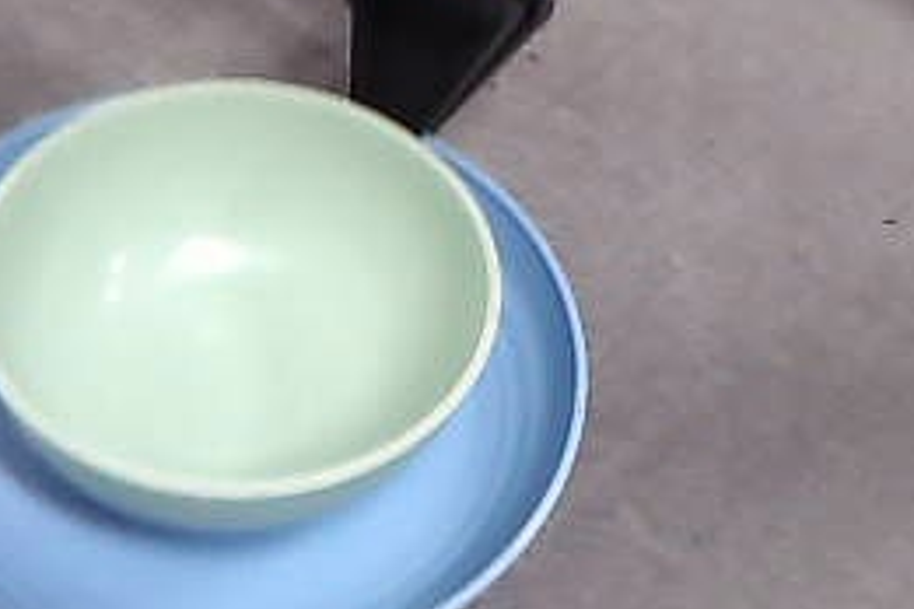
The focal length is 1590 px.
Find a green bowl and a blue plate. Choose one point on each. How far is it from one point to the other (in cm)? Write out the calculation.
Green bowl: at (229, 285), depth ~ 48.9 cm
Blue plate: at (96, 593), depth ~ 42.5 cm
Gap across the image ~ 8.2 cm
Depth gap = 48.9 - 42.5 = 6.4 cm
Total distance = sqrt(gap across the image**2 + depth gap**2) = sqrt(8.2**2 + 6.4**2) = 10.4 cm
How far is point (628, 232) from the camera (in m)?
0.55
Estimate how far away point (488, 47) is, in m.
0.53
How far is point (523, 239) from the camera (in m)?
0.50
